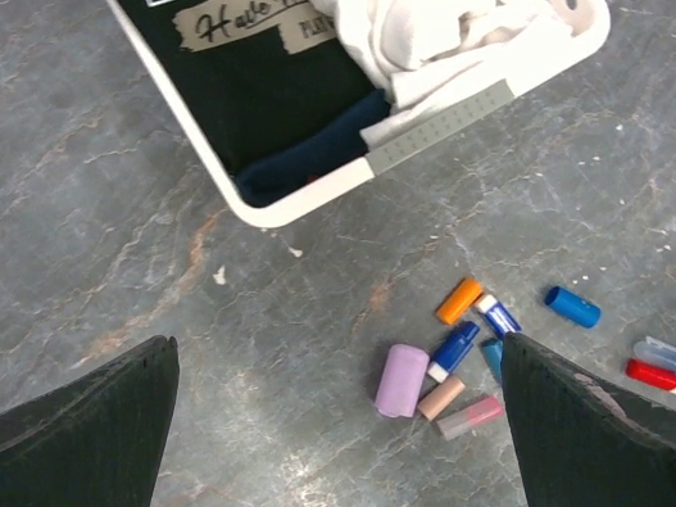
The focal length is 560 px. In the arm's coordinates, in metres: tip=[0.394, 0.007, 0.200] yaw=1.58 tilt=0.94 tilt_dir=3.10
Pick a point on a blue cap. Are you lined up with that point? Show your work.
Blue cap: pixel (565, 300)
Going straight down, the gripper lands at: (321, 323)
Error right in the image ~ 0.150 m
Error up in the image ~ 0.013 m
Image right, in the arm's axes = (cos(yaw), sin(yaw)) = (cos(1.58), sin(1.58)) = (-0.009, 1.000)
Image up, in the arm's axes = (-sin(yaw), cos(yaw)) = (-1.000, -0.009)
Move = error right * image right + error up * image up = 0.150 * (-0.009, 1.000) + 0.013 * (-1.000, -0.009) = (-0.014, 0.150) m
Goal = tip + move = (0.394, 0.007) + (-0.014, 0.150) = (0.380, 0.157) m
Distance to move = sqrt((-0.014)**2 + 0.150**2) = 0.151 m
Lined up (within 0.02 m)? 0.151 >= 0.02, so no
